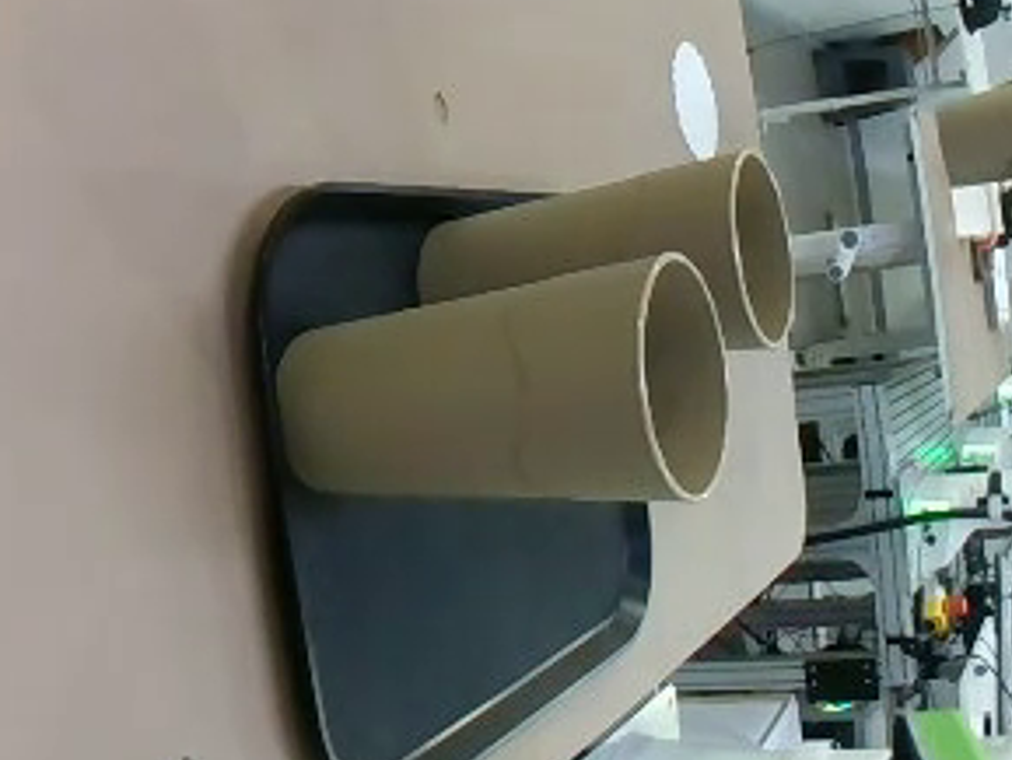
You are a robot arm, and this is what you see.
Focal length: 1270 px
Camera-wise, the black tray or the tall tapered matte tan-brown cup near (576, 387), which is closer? the tall tapered matte tan-brown cup
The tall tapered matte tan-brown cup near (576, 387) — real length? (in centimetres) approximately 16.9 centimeters
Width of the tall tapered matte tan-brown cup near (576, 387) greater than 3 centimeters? yes
